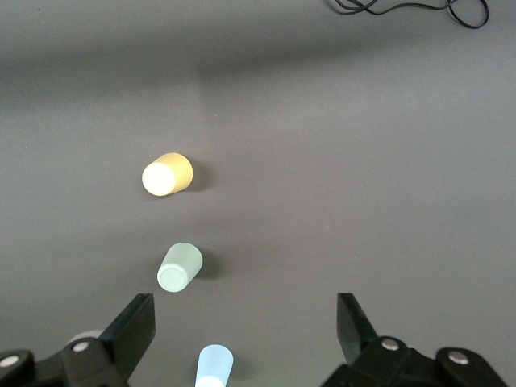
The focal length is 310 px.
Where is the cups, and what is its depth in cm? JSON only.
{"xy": [179, 268], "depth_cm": 55.0}
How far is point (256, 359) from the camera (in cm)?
69.1
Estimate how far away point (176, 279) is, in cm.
55.3
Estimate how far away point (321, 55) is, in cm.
55.6
